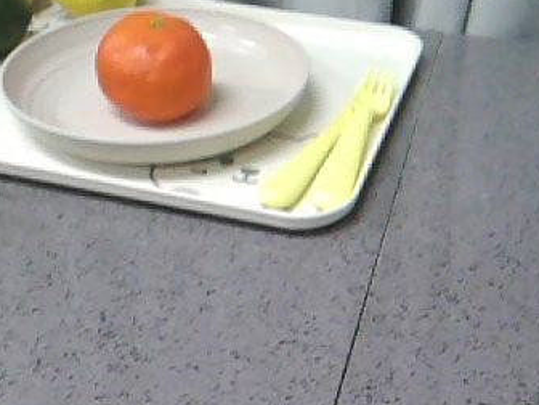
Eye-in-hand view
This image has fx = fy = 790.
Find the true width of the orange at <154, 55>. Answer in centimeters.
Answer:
Somewhere near 6.9 cm.
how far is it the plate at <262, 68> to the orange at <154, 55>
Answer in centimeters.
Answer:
roughly 12.7 cm
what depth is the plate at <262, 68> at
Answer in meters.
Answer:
0.586 m from the camera.
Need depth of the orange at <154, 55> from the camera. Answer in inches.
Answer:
Roughly 18.8 in.
